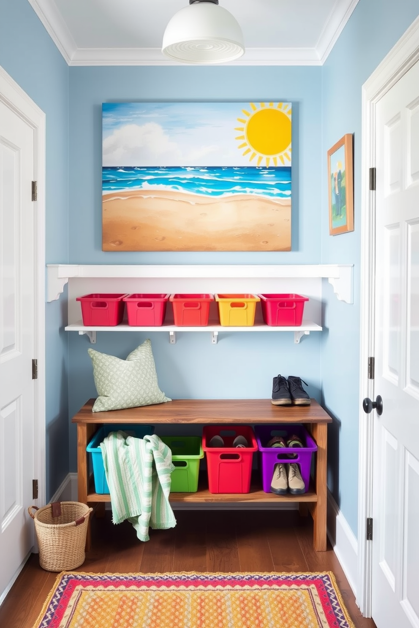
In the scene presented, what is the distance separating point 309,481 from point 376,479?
787 millimetres

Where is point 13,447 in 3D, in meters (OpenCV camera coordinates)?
(-0.87, 0.59, 2.37)

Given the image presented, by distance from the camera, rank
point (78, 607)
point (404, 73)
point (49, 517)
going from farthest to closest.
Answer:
point (49, 517) → point (78, 607) → point (404, 73)

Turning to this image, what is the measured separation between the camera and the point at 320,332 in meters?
3.16

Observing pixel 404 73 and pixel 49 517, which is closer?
pixel 404 73

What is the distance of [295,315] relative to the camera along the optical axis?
9.58 feet

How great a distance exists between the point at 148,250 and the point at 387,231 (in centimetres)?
147

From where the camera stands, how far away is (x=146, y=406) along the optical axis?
2932mm

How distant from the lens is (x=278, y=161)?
3.07 m

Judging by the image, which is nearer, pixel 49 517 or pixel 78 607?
pixel 78 607

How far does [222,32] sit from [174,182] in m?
1.11

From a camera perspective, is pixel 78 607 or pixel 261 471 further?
pixel 261 471

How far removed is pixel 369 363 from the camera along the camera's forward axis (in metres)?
2.18

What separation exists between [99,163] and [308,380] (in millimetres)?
1756

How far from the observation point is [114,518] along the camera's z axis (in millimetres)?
2629

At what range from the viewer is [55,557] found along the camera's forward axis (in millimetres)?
2443

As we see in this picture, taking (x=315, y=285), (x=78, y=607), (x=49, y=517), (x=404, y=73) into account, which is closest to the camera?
(x=404, y=73)

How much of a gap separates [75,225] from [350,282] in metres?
1.61

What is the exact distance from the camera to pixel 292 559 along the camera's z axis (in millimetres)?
2596

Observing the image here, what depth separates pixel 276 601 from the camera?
223cm

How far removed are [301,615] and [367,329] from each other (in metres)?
1.18

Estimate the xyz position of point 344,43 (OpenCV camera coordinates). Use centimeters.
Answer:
(64, -129, 256)

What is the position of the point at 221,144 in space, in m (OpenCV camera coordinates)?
(0.07, -0.96, 3.05)
